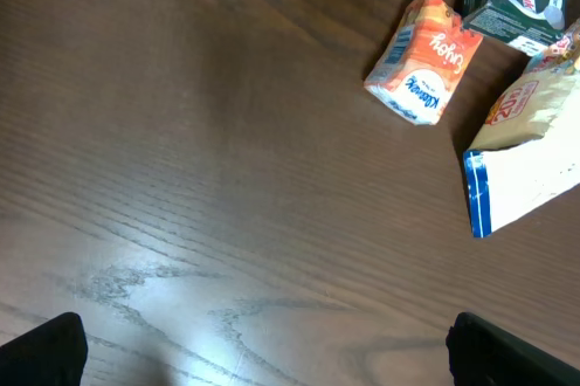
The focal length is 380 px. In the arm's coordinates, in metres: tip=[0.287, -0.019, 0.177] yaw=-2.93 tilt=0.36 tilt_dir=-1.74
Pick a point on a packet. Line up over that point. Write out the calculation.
Packet: pixel (415, 76)
Where the gripper would land: (226, 216)
Error right in the picture ≈ 0.119 m
Error up in the picture ≈ 0.096 m
Picture right, in the arm's axes = (cos(yaw), sin(yaw)) = (cos(-2.93), sin(-2.93)) = (-0.978, -0.210)
Picture up, in the arm's axes = (-sin(yaw), cos(yaw)) = (0.210, -0.978)
Move = error right × picture right + error up × picture up = 0.119 × (-0.978, -0.210) + 0.096 × (0.210, -0.978) = (-0.096, -0.119) m
Target = tip + move = (0.287, -0.019) + (-0.096, -0.119) = (0.191, -0.138) m
Length of the move = √((-0.096)² + (-0.119)²) = 0.153 m
Lined up before the move (within 0.02 m)? 0.153 ≥ 0.02, so no
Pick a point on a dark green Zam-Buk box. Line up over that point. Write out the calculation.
Dark green Zam-Buk box: pixel (516, 16)
Where the gripper would land: (226, 216)
Error right in the picture ≈ 0.179 m
Error up in the picture ≈ 0.134 m
Picture right, in the arm's axes = (cos(yaw), sin(yaw)) = (cos(-2.93), sin(-2.93)) = (-0.978, -0.210)
Picture up, in the arm's axes = (-sin(yaw), cos(yaw)) = (0.210, -0.978)
Move = error right × picture right + error up × picture up = 0.179 × (-0.978, -0.210) + 0.134 × (0.210, -0.978) = (-0.147, -0.169) m
Target = tip + move = (0.287, -0.019) + (-0.147, -0.169) = (0.140, -0.188) m
Length of the move = √((-0.147)² + (-0.169)²) = 0.224 m
Lined up before the move (within 0.02 m)? 0.224 ≥ 0.02, so no
